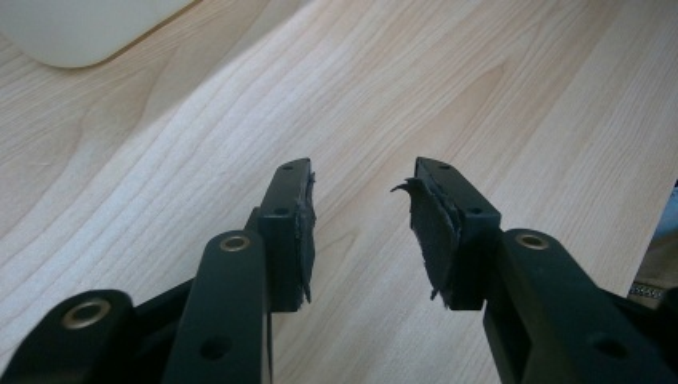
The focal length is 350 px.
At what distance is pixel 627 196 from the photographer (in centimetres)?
19.5

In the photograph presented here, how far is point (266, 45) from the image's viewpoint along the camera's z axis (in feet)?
0.63

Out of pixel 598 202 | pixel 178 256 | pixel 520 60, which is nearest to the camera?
pixel 178 256

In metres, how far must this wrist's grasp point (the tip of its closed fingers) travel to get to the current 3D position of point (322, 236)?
0.05

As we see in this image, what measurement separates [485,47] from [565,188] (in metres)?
0.10

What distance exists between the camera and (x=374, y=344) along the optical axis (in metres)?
0.15

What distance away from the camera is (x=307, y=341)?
145 millimetres

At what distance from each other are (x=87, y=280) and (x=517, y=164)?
214 mm

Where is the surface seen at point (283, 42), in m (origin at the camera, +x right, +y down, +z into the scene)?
(-0.031, -0.084, 0.194)

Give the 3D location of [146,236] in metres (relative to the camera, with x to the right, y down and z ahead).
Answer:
(-0.084, 0.019, 0.150)

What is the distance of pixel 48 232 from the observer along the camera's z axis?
144 mm

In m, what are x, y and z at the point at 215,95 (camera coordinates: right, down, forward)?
(-0.063, -0.050, 0.177)

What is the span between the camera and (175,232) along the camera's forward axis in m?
0.15

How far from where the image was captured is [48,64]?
0.550ft

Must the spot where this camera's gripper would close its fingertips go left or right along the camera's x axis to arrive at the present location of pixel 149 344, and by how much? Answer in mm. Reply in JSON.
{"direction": "left", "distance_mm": 44}

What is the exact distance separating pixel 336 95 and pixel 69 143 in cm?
12.9

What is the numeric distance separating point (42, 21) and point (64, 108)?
0.04 m

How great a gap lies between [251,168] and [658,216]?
0.22 meters

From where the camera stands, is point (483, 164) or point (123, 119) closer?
point (123, 119)

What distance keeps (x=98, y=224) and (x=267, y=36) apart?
12.8 cm

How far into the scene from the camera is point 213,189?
161 millimetres

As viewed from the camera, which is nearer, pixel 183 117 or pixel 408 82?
pixel 183 117

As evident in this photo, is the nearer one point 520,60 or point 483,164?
point 483,164

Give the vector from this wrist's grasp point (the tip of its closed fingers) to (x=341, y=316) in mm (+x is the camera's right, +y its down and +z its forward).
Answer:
(-9, 46, 37)

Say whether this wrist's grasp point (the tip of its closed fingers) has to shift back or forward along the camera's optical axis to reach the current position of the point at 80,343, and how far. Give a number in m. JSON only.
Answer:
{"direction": "back", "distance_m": 0.063}

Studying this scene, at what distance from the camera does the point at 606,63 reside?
22.8cm

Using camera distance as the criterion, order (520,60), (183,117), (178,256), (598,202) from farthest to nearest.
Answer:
(520,60) → (598,202) → (183,117) → (178,256)
